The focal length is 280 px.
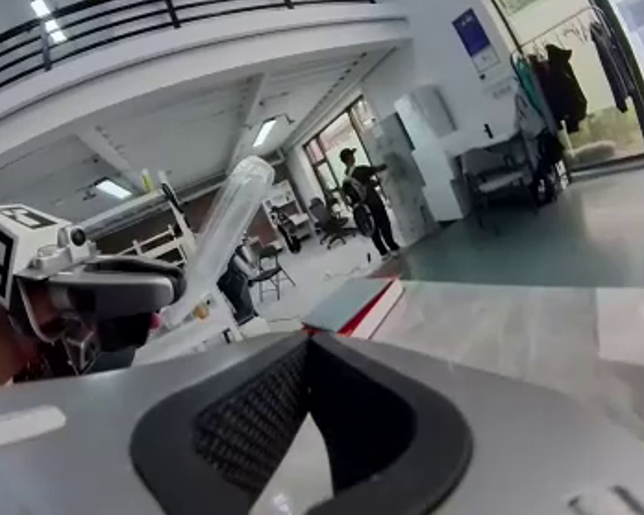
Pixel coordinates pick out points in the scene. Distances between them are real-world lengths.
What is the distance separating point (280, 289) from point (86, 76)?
3872mm

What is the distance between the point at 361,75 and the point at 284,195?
2.539 metres

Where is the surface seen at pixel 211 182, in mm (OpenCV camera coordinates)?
(-2247, -1465, 5278)

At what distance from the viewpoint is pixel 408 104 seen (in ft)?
10.027

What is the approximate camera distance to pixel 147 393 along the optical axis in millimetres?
65

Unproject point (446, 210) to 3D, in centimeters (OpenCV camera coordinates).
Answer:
(157.0, -54.9, 331.1)

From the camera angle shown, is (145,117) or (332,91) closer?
(145,117)

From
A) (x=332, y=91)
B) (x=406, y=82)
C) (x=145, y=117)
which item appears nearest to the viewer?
(x=145, y=117)

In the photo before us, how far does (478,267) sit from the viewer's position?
2.128 metres

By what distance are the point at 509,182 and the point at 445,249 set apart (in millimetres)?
920

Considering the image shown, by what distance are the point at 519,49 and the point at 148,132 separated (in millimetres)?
4489

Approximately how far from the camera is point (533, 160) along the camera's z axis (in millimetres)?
2415

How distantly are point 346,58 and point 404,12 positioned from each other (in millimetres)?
1041

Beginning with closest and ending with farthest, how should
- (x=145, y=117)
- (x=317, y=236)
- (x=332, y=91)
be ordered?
1. (x=145, y=117)
2. (x=332, y=91)
3. (x=317, y=236)

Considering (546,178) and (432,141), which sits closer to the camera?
(546,178)

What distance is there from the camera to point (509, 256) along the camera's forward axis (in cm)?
200.2

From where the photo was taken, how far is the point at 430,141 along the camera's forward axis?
307.0cm

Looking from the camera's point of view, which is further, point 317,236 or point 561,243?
point 317,236

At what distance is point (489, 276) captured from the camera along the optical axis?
6.347ft

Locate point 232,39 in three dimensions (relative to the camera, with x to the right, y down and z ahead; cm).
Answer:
(-81.1, -189.9, 192.9)

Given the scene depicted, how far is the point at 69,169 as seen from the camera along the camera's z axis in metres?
2.685

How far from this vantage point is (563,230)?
1852 millimetres

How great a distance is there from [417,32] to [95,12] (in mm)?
3678
